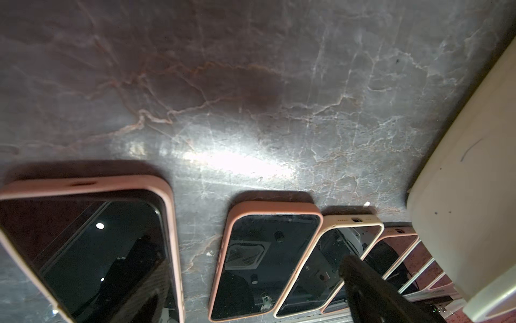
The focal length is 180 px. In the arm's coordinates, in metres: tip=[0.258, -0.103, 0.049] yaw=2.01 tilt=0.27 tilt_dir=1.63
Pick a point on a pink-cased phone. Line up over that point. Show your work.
Pink-cased phone: pixel (58, 189)
Where the gripper would land: (245, 217)
Error right in the image ~ -0.087 m
Error up in the image ~ 0.038 m
Image right, in the arm's axes = (cos(yaw), sin(yaw)) = (cos(2.01), sin(2.01)) = (-0.425, 0.905)
Image up, in the arm's axes = (-sin(yaw), cos(yaw)) = (-0.905, -0.425)
Move = error right * image right + error up * image up = -0.087 * (-0.425, 0.905) + 0.038 * (-0.905, -0.425) = (0.003, -0.095) m
Goal = tip + move = (0.258, -0.103) + (0.003, -0.095) = (0.261, -0.198) m
Distance to move = sqrt(0.003**2 + (-0.095)**2) = 0.095 m
Lined up to begin with (within 0.02 m)? 0.095 >= 0.02, so no
